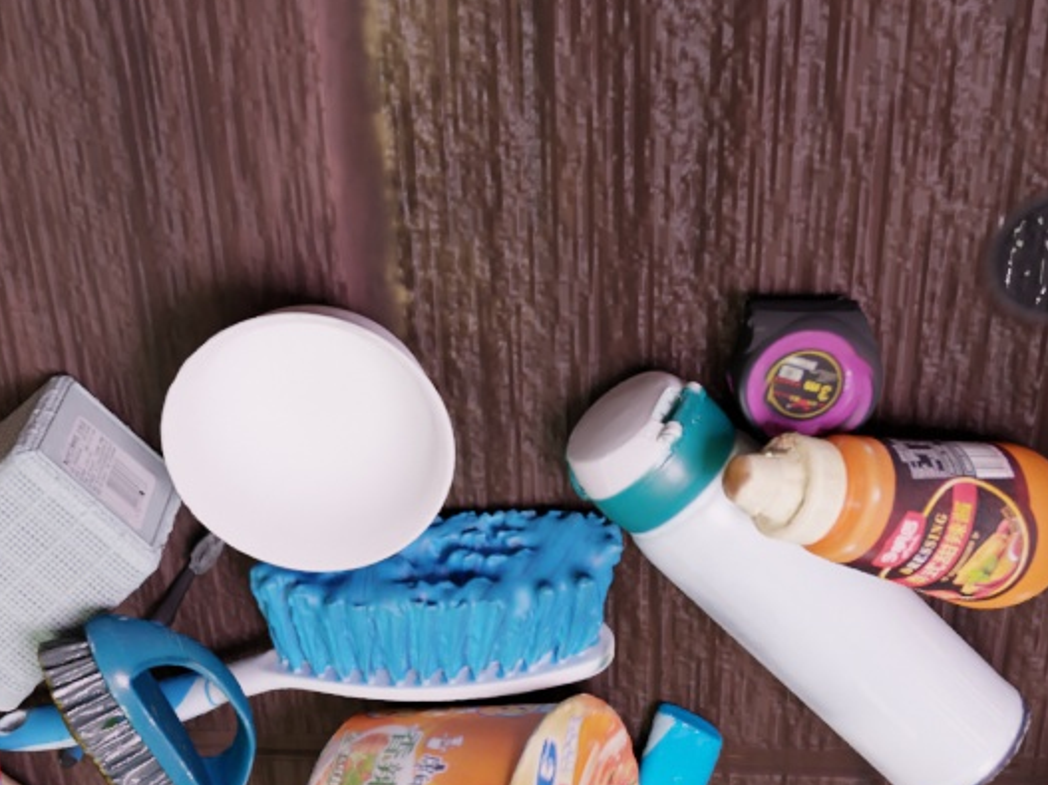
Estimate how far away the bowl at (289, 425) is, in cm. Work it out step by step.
Edges: (158, 443), (454, 443)
Real size ≈ 12.2 cm
Apparent size = 454 - 158 = 296 px
Focal length ≈ 1820 px
Depth = focal length · real size / apparent size = 1820 · 12.2 / 296 = 75.0 cm
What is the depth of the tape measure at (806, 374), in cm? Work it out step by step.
Edges: (732, 366), (881, 366)
Real size ≈ 5.8 cm
Apparent size = 881 - 732 = 149 px
Depth = focal length · real size / apparent size = 1820 · 5.8 / 149 = 70.8 cm
